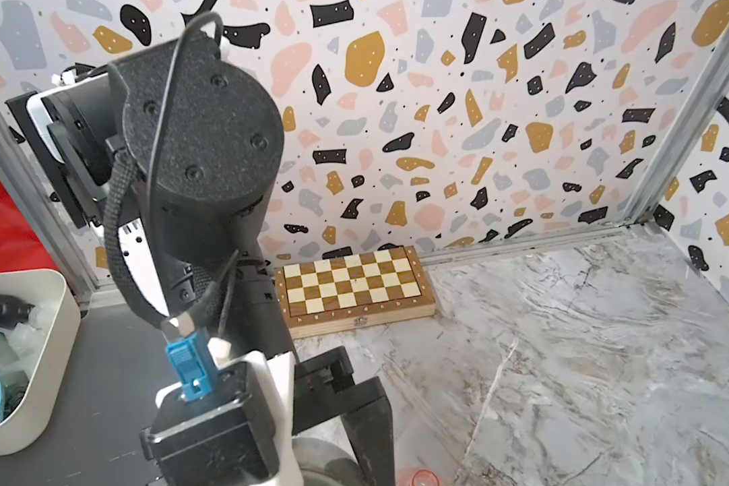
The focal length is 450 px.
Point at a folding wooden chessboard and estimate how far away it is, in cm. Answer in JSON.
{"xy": [372, 288], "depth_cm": 71.4}
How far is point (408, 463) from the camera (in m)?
0.573
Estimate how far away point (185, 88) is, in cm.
16.8
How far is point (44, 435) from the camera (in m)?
0.608
